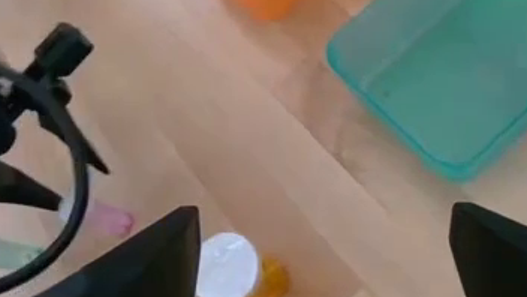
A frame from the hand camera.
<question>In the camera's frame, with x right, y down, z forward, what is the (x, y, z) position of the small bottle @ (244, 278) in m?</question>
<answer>(-0.024, 0.081, 0.294)</answer>
